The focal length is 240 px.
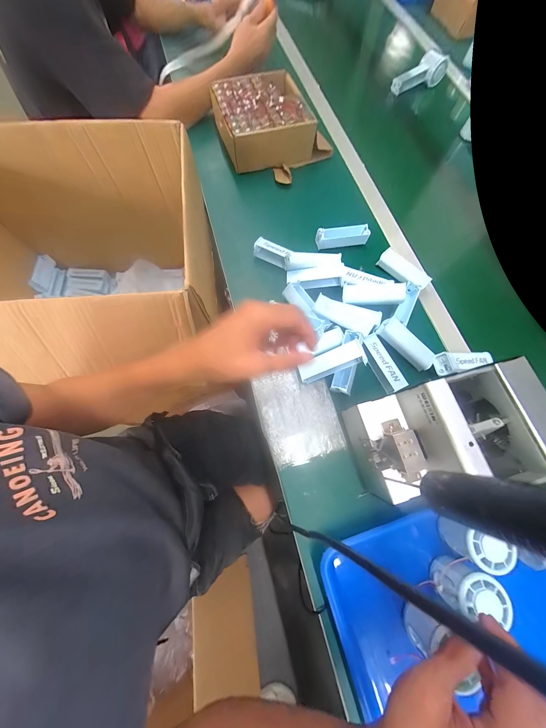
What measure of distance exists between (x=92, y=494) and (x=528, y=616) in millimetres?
626

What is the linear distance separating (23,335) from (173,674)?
110.5cm

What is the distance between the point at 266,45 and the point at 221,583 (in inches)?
57.09

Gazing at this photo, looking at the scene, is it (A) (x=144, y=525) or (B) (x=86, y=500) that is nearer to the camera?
(B) (x=86, y=500)

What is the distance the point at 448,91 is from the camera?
2.334 ft

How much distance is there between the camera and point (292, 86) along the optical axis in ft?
1.741

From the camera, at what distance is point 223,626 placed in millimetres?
712

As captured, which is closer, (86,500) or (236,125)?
(86,500)

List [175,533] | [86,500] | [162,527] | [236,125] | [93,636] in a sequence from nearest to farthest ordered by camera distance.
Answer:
[93,636] → [86,500] → [162,527] → [175,533] → [236,125]

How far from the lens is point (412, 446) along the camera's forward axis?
27.4cm

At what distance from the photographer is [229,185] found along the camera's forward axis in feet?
1.829

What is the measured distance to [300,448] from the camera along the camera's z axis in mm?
371

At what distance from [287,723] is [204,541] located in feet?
0.835

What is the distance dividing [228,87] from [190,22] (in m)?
0.447

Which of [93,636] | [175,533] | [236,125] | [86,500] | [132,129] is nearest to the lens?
[93,636]

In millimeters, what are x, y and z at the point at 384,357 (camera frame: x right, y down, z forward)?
(184, -11, 394)

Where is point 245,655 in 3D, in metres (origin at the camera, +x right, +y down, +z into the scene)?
(-0.078, 0.824, 0.675)

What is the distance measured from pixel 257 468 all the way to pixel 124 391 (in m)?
0.335

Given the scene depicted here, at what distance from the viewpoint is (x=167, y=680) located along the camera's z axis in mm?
754

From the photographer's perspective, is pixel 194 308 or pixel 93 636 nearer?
pixel 93 636

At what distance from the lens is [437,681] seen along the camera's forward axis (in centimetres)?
20.3

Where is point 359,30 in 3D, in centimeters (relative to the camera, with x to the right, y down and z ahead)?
(38.2, -146.8, 105.1)

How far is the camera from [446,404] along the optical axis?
252 mm
